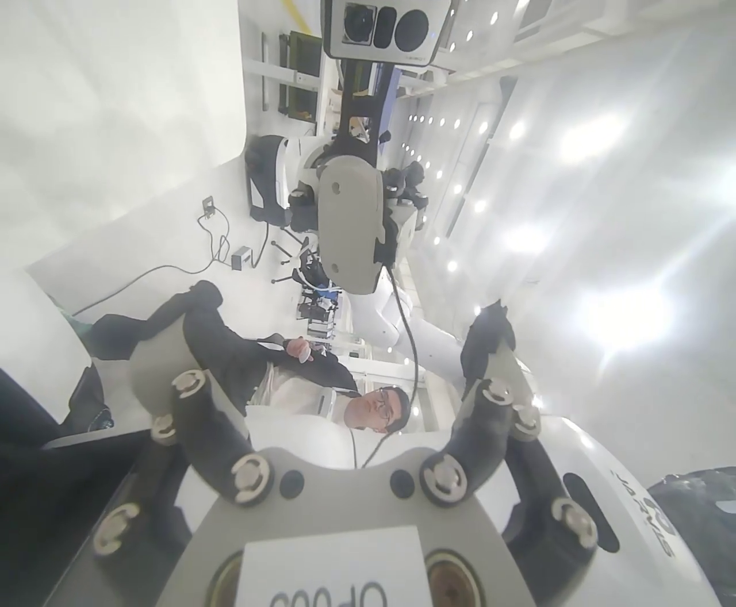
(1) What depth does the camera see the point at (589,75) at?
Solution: The point at (589,75) sits about 3818 mm away.
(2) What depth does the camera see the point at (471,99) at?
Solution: The point at (471,99) sits about 5576 mm away.
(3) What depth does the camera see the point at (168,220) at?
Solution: The point at (168,220) sits about 1284 mm away.
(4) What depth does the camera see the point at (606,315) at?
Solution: The point at (606,315) sits about 3556 mm away.
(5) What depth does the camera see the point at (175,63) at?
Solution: The point at (175,63) sits about 271 mm away.
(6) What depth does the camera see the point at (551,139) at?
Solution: The point at (551,139) sits about 4235 mm away.
